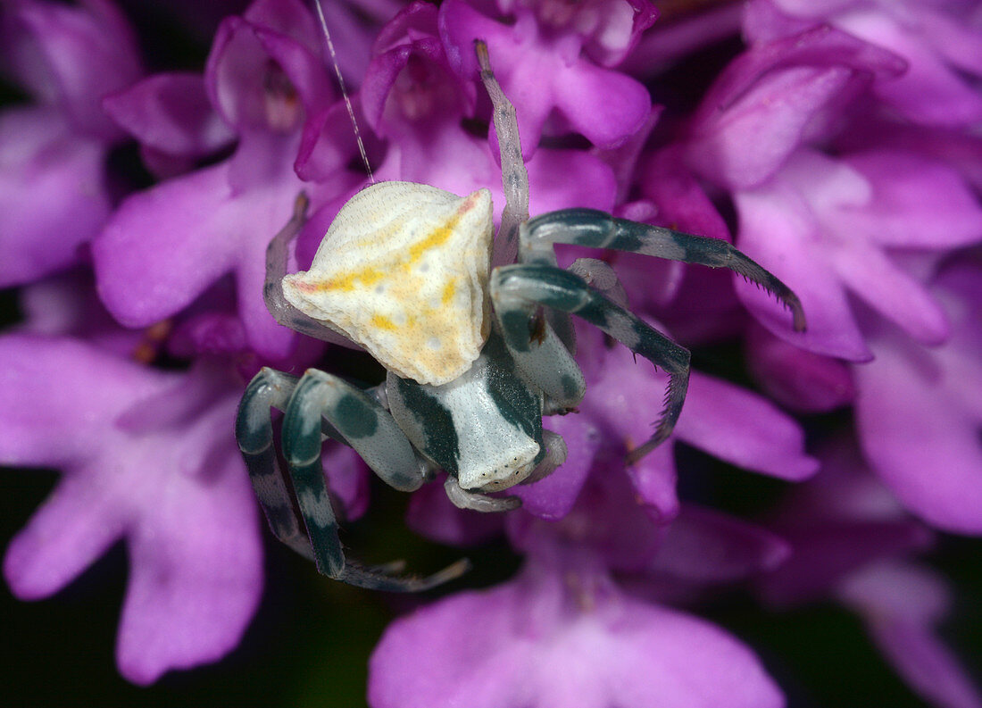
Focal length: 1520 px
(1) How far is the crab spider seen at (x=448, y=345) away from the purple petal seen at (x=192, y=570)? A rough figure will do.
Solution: around 1 centimeter
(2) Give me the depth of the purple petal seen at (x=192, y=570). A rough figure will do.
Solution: around 4 centimeters
